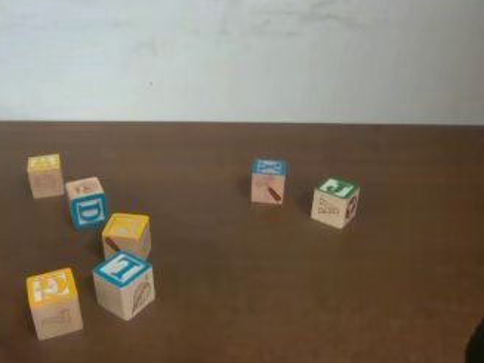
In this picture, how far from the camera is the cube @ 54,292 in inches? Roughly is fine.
12 inches
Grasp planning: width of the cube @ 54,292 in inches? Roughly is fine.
1 inch
